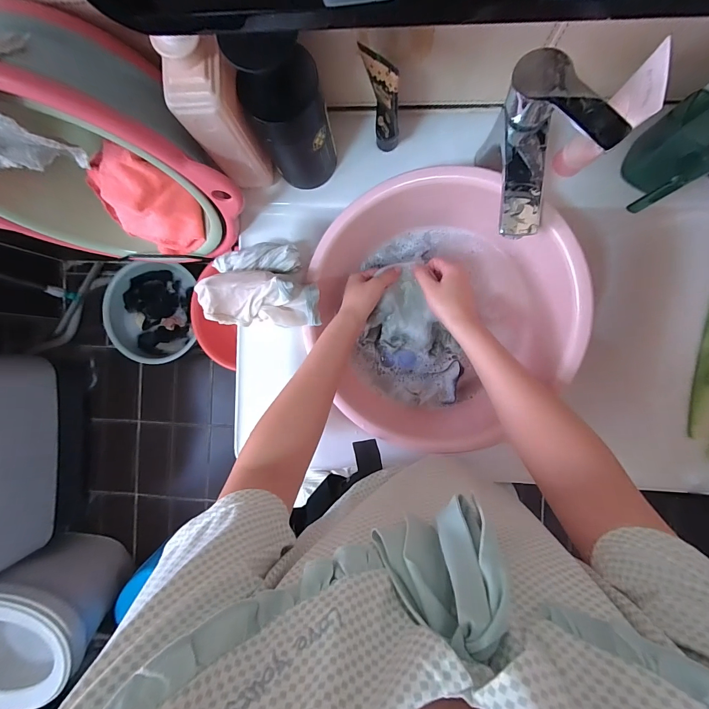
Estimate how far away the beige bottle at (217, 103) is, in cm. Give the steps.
Edge pixels: (183, 35), (243, 189)
True size ≈ 17.9 cm
Size in pixels = √((243 - 183)² + (189 - 35)²) = 165 px
Focal length ≈ 350 px
Distance from the camera = focal length × true size / size in pixels = 350 × 17.9 / 165 = 38.0 cm
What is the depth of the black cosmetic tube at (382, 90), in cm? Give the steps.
Edge pixels: (367, 46), (388, 152)
True size ≈ 12.3 cm
Size in pixels = √((388 - 367)² + (152 - 46)²) = 108 px
Distance from the camera = focal length × true size / size in pixels = 350 × 12.3 / 108 = 39.9 cm
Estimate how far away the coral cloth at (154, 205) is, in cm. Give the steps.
Edge pixels: (90, 168), (205, 240)
True size ≈ 20.2 cm
Size in pixels = √((205 - 90)² + (240 - 168)²) = 136 px
Distance from the camera = focal length × true size / size in pixels = 350 × 20.2 / 136 = 52.0 cm
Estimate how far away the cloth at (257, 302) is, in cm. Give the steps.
Edge pixels: (194, 290), (319, 295)
True size ≈ 16.2 cm
Size in pixels = √((319 - 194)² + (295 - 290)²) = 125 px
Distance from the camera = focal length × true size / size in pixels = 350 × 16.2 / 125 = 45.4 cm
